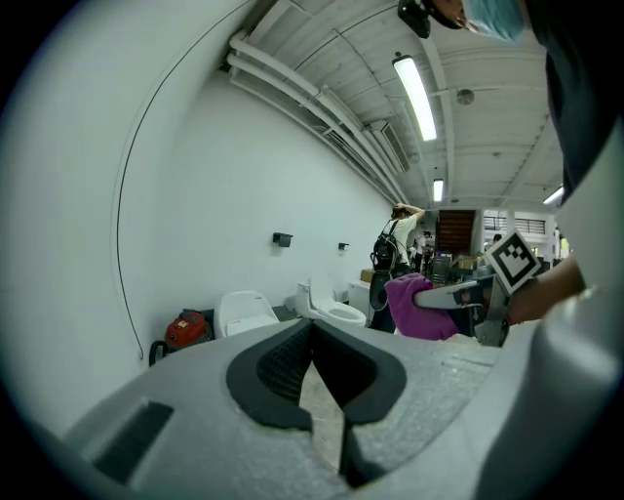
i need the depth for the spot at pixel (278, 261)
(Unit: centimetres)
Depth: 153.9 centimetres.
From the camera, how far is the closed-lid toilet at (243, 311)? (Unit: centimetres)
The depth is 95.2 centimetres.
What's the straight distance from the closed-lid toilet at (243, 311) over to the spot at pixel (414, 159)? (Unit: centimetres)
Best guess: 356.8 centimetres.
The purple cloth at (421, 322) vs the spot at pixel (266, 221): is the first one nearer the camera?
Yes
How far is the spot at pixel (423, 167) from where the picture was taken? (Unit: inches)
Roughly 86.9 inches from the viewpoint.
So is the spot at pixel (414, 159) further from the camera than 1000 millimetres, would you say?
Yes
